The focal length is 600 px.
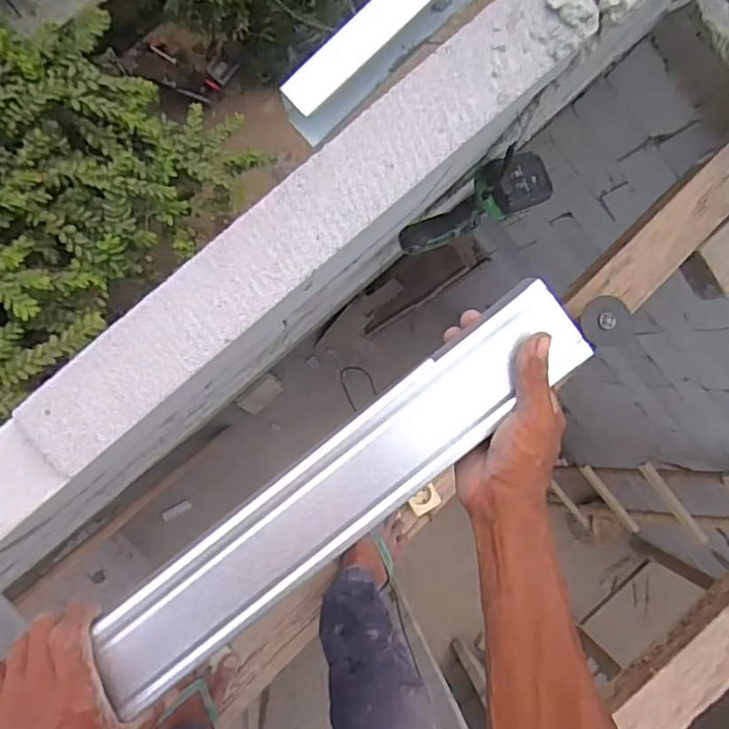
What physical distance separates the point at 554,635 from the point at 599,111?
67.61 inches

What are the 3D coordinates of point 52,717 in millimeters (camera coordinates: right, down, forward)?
(-215, 244, 421)

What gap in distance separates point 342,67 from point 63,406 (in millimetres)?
367

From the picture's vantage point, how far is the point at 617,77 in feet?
5.17

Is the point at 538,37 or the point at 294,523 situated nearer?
the point at 294,523

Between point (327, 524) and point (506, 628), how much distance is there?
0.484 feet

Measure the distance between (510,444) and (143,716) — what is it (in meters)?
0.35

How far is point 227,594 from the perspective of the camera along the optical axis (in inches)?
17.91

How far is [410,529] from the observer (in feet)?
3.61

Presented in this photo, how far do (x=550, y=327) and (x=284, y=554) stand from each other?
267 mm

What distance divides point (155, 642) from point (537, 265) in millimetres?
2399

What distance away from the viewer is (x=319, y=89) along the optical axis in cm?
50.2

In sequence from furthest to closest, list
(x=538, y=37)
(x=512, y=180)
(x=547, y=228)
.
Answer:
(x=547, y=228) → (x=512, y=180) → (x=538, y=37)

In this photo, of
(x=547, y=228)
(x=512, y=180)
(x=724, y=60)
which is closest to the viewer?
(x=512, y=180)

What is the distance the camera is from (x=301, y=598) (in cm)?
108.0

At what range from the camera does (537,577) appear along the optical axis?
0.41 m

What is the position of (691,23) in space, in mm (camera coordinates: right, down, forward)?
(707, -735, 1277)

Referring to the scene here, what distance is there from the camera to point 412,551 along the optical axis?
5.424 feet

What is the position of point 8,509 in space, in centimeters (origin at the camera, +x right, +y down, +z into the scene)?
(-30.9, 12.7, 53.6)

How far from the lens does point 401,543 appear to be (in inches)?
43.10

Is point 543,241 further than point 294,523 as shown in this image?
Yes

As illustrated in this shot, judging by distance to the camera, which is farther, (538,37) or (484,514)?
(538,37)

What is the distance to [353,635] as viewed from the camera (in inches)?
33.09
